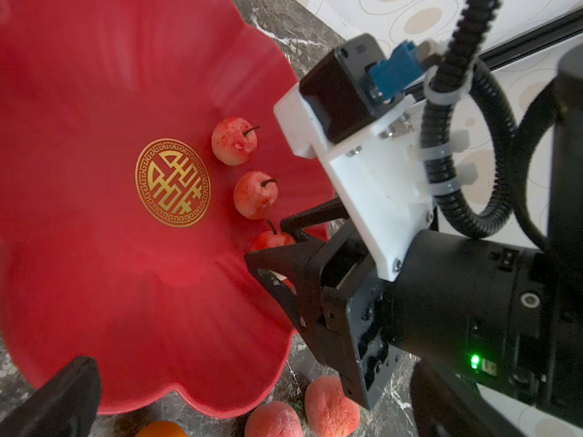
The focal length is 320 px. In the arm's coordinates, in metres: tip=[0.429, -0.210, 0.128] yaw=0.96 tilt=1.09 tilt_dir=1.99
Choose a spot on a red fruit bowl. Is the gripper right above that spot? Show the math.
Red fruit bowl: pixel (68, 101)
Where the gripper would land: (139, 361)
Error right in the image ≈ -0.045 m
Error up in the image ≈ 0.124 m
Image right, in the arm's axes = (cos(yaw), sin(yaw)) = (cos(0.96), sin(0.96)) = (0.574, 0.819)
Image up, in the arm's axes = (-sin(yaw), cos(yaw)) = (-0.819, 0.574)
Move = error right · image right + error up · image up = -0.045 · (0.574, 0.819) + 0.124 · (-0.819, 0.574) = (-0.127, 0.034) m
Goal = tip + move = (0.429, -0.210) + (-0.127, 0.034) = (0.302, -0.176) m
Length of the move = √((-0.127)² + 0.034²) = 0.131 m
Lined up (within 0.02 m)? 0.131 ≥ 0.02, so no
